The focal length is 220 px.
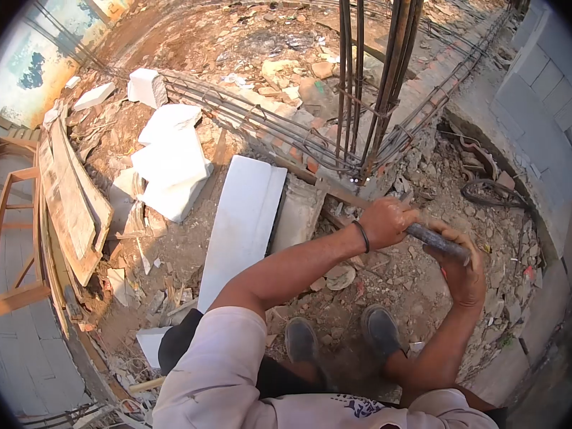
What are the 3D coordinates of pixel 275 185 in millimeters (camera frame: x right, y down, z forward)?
(-36, -100, 744)

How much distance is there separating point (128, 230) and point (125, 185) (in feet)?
0.655

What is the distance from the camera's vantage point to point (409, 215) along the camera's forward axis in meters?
0.326

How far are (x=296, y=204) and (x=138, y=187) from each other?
696 mm

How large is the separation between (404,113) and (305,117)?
34.4cm

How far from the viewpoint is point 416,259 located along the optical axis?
602 mm

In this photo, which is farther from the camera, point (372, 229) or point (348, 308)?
point (348, 308)

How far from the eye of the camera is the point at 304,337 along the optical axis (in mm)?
577

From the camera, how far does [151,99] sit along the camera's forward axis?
81.9 cm

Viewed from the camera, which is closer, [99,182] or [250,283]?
[250,283]

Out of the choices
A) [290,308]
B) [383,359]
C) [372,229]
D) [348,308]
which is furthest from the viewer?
[290,308]

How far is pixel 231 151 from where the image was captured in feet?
2.904

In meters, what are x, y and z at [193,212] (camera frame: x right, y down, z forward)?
(-0.365, -0.010, 0.811)

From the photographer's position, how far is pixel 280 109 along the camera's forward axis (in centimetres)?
69.8

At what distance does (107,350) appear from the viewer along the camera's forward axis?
0.852 meters

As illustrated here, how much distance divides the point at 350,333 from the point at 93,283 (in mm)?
1313

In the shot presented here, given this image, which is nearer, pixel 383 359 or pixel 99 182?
pixel 383 359

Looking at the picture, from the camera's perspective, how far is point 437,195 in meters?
0.671

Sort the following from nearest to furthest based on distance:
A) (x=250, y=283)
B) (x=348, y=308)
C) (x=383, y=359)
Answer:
1. (x=250, y=283)
2. (x=383, y=359)
3. (x=348, y=308)

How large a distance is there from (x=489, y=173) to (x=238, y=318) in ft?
3.103

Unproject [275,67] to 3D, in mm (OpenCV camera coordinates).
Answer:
(-52, -682, 853)

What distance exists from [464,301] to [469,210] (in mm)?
511

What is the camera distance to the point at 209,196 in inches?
32.18
